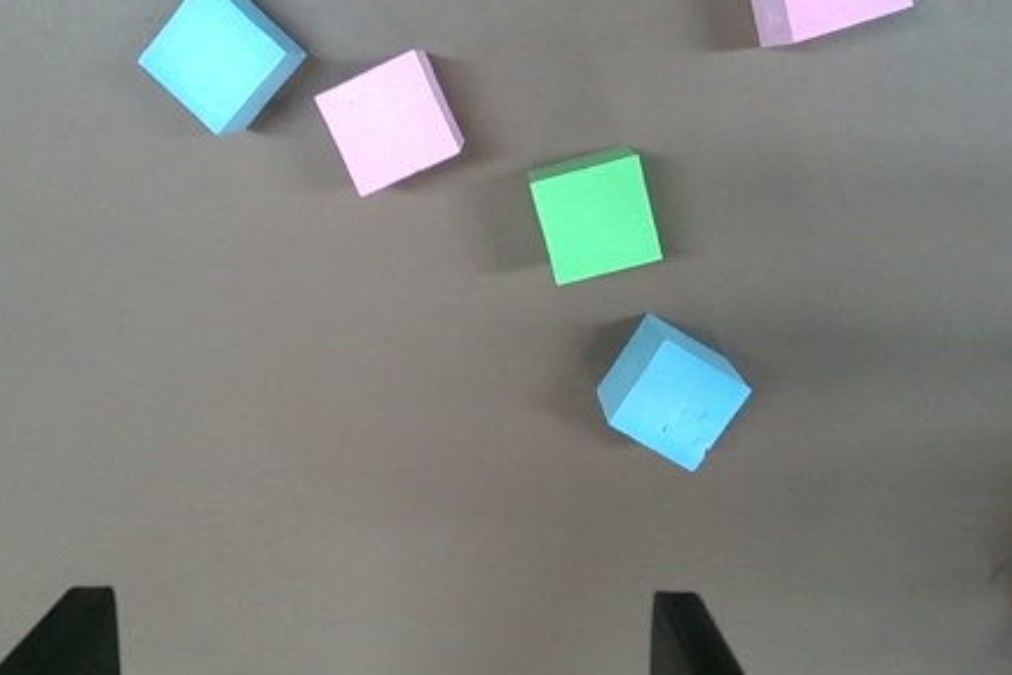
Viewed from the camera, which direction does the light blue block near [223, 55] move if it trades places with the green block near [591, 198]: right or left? right
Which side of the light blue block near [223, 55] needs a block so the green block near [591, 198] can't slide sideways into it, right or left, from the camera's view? right
